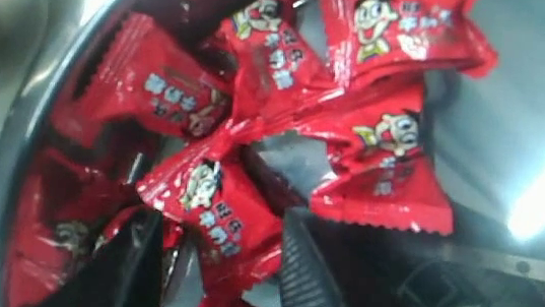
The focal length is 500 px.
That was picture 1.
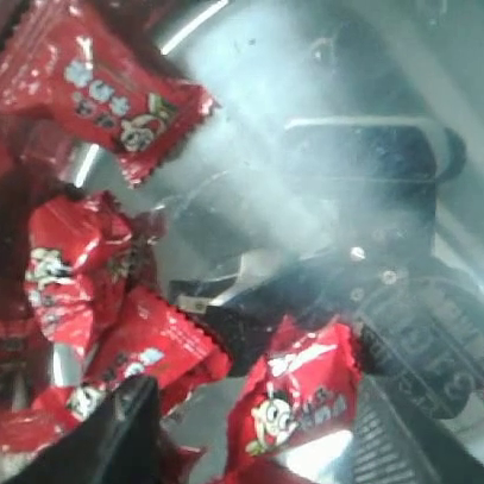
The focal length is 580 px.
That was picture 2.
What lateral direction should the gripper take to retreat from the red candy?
Right.
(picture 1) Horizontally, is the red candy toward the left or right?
Right.
